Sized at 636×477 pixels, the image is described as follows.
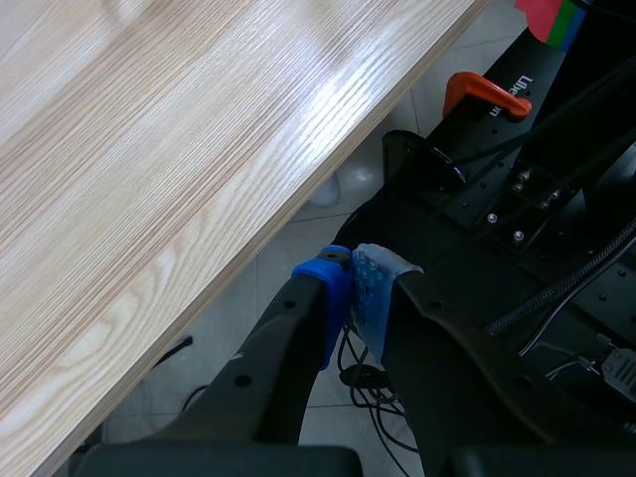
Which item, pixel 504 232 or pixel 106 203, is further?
pixel 504 232

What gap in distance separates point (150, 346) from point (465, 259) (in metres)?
0.308

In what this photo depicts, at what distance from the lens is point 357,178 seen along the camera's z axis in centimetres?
99.3

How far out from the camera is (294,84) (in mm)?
233

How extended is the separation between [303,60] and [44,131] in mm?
191

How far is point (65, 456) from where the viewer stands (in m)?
0.203

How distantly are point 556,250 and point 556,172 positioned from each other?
0.080 m

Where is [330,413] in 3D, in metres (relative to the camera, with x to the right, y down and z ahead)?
(0.019, 0.368, 0.856)

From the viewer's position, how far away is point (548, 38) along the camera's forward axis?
9.85 inches

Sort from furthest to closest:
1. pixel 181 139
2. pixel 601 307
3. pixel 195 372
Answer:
pixel 195 372 → pixel 601 307 → pixel 181 139

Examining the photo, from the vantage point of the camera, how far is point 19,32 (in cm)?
31.7

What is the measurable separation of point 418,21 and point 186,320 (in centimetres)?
21.5

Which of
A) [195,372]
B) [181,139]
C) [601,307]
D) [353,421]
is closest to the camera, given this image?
[181,139]

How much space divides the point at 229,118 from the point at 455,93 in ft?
1.083

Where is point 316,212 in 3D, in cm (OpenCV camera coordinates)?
(-1.3, -8.8, 99.2)

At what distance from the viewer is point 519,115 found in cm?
42.6

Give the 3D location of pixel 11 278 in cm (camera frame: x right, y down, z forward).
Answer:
(-19.0, 2.0, 23.7)

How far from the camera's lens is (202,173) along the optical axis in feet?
0.749

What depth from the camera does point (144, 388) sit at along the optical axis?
37.55 inches

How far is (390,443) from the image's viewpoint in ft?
2.656

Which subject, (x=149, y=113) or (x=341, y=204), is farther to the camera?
(x=341, y=204)

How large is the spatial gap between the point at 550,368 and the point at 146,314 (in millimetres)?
317

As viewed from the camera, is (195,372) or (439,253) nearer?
(439,253)
